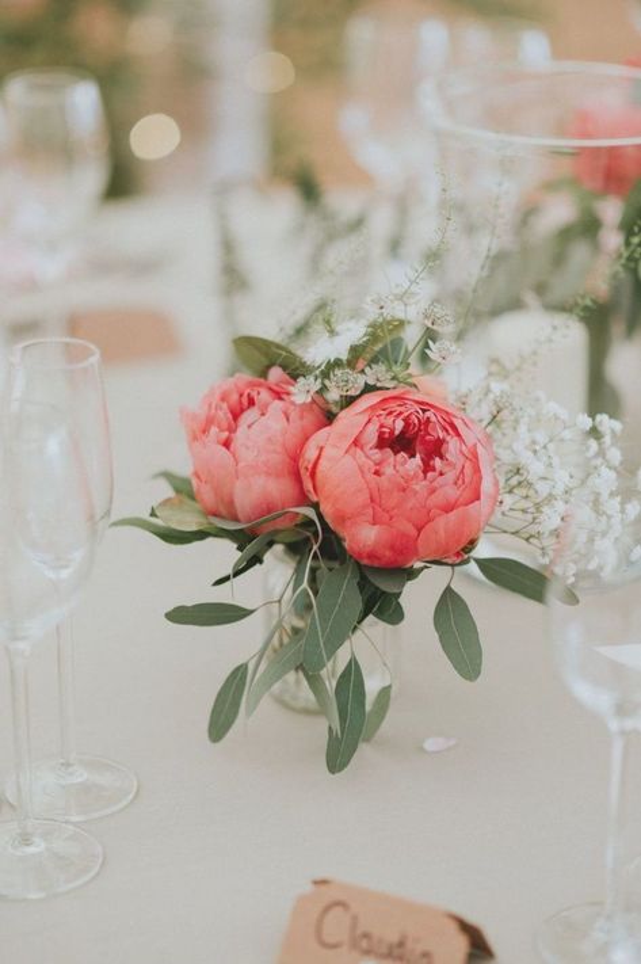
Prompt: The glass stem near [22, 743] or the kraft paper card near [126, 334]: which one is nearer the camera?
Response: the glass stem

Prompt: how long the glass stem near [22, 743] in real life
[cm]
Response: Somewhere around 8.6 cm.

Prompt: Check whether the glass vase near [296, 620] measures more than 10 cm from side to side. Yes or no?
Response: no

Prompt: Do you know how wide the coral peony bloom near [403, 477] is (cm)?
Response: About 8.6 cm across.

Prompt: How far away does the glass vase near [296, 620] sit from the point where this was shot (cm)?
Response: That's 104.9 cm.

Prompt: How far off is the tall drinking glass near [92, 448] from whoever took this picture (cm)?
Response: Somewhere near 94.8 cm.

